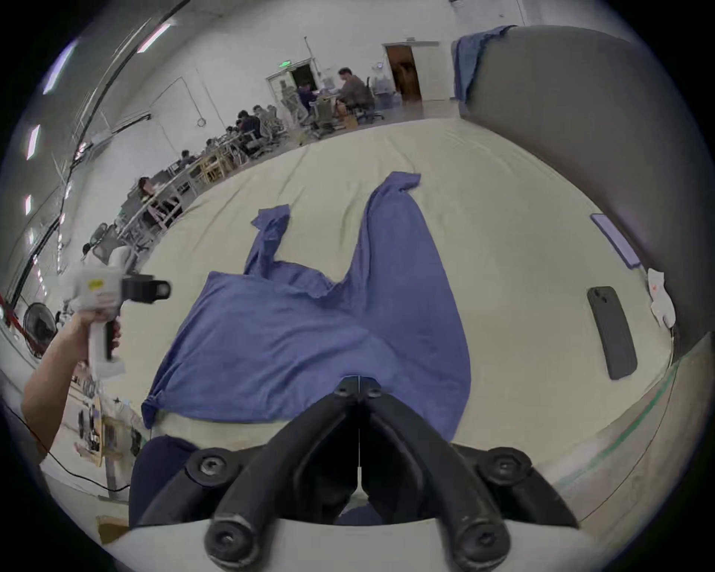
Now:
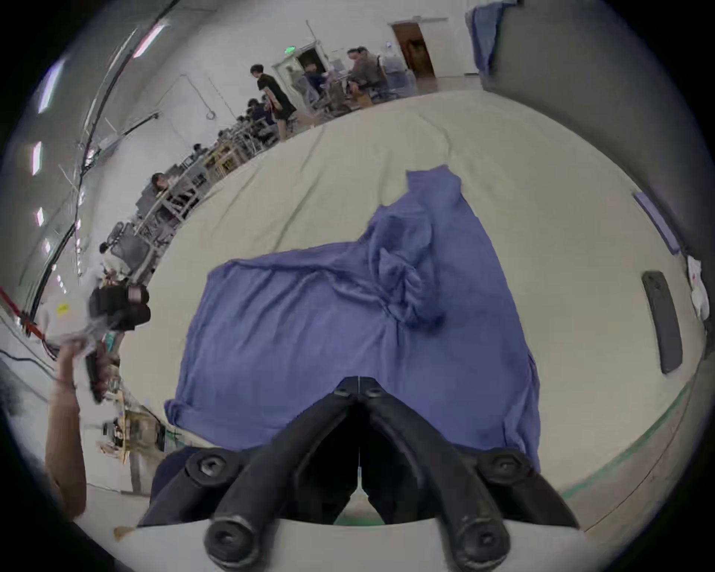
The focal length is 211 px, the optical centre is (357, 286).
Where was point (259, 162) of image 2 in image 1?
[245, 175]
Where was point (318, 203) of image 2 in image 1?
[297, 222]
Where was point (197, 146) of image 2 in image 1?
[185, 153]
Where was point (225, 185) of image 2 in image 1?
[211, 196]
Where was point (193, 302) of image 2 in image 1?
[177, 308]
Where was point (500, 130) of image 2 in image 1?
[470, 155]
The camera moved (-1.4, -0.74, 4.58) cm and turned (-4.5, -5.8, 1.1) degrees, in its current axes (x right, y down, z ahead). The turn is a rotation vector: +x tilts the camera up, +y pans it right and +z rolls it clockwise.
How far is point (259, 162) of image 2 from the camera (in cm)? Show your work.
In image 1: (245, 175)
Lens distortion: too large to triangulate
Estimated depth ≈ 96.3 cm
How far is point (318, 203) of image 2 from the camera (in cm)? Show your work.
In image 1: (297, 222)
Lens distortion: small
Without the rotation = (297, 222) rotated by (4.5, 5.8, -1.1) degrees = (317, 206)
Parallax in y = 206 - 203 = 3 px, too small to triangulate
Estimated depth ≈ 43.7 cm
